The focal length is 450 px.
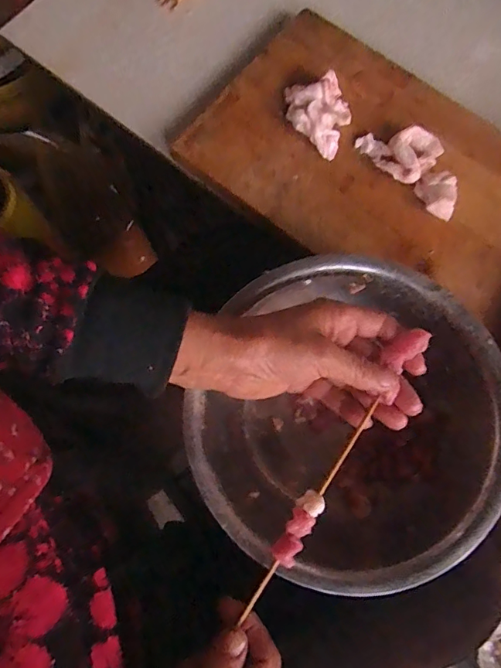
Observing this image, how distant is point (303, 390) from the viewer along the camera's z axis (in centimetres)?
32.8

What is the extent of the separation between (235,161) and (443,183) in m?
0.182

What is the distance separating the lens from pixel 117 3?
0.474 meters

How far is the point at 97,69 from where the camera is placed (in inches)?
18.31

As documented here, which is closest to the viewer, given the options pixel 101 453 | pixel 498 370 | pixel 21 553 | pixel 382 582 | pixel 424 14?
pixel 21 553

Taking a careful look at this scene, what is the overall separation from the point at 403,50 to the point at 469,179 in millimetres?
176

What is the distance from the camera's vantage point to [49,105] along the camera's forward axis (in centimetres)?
71.9

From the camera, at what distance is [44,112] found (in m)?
0.724

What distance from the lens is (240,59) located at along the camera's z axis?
1.468 ft

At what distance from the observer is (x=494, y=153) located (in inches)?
16.26

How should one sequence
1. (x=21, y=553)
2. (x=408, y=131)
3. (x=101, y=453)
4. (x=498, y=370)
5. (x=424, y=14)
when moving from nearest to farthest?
(x=21, y=553)
(x=498, y=370)
(x=101, y=453)
(x=408, y=131)
(x=424, y=14)

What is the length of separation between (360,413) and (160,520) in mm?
182

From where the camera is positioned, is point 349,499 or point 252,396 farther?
point 349,499

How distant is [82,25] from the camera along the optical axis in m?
0.469

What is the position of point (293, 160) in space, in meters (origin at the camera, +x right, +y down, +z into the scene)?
(0.039, -0.158, 0.413)

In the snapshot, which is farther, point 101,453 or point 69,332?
point 101,453

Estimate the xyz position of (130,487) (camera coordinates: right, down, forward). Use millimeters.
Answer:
(-96, 122, 361)

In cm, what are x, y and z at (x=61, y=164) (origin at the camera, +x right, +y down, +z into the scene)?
(-27.6, -24.8, 66.2)

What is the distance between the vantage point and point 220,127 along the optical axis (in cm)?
41.9

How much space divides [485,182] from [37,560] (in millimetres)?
442

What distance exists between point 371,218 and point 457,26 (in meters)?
0.247

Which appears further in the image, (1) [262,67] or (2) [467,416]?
(1) [262,67]

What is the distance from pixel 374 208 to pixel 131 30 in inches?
12.50
